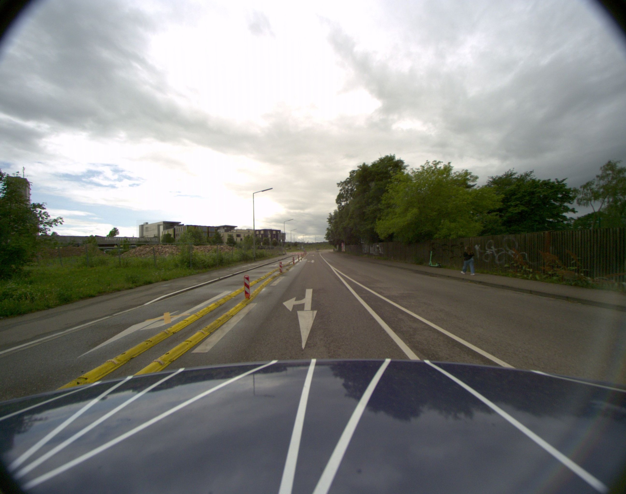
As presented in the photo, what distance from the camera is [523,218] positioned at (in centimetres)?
4759

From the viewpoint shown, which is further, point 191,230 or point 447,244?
point 191,230

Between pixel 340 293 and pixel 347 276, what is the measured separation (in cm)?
472

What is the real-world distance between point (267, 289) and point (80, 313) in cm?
549

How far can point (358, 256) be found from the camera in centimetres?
3524

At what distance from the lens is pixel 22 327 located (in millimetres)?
5050

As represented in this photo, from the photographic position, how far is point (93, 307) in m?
6.58

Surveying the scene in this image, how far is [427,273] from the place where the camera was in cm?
1337

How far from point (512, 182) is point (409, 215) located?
58112 mm

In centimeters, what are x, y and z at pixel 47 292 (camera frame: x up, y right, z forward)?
(-129, -796, 657)

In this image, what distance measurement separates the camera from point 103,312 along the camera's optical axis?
6.19 meters

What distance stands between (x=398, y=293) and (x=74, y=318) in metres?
9.51

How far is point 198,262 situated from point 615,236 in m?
19.7

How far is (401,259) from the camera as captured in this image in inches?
863

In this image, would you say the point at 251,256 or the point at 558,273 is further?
the point at 251,256

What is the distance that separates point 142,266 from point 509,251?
22.5 meters

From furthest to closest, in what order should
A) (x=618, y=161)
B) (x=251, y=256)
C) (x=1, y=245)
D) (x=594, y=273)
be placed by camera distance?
(x=618, y=161)
(x=251, y=256)
(x=1, y=245)
(x=594, y=273)

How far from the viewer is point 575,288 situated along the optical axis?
7918mm

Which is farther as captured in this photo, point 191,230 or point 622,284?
point 191,230

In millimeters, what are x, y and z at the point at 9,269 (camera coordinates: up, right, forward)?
(-909, -13679, 9856)

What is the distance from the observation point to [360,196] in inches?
1234

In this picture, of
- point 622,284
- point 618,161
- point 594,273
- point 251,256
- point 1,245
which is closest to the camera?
point 622,284

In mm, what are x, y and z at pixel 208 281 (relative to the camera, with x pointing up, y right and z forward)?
(-1650, -5401, 11178)
